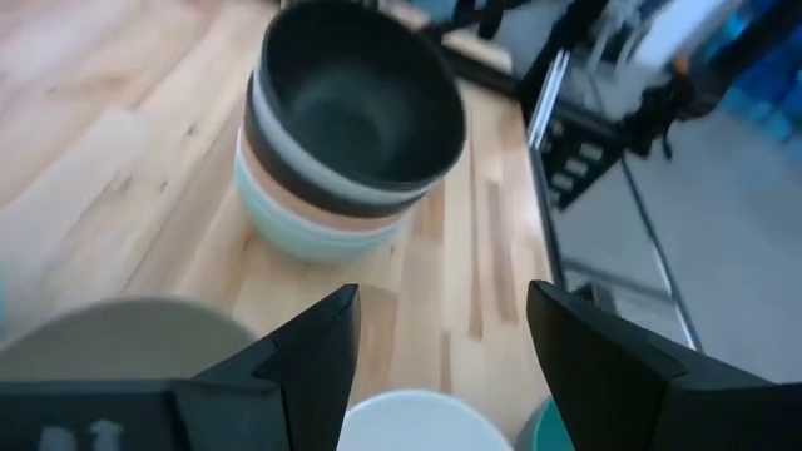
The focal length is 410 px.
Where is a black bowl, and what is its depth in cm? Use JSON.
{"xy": [355, 80], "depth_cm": 34.2}
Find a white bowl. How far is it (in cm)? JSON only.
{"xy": [419, 420], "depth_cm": 26.0}
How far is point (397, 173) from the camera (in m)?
0.336
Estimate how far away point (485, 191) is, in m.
0.531
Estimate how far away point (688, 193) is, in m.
2.536
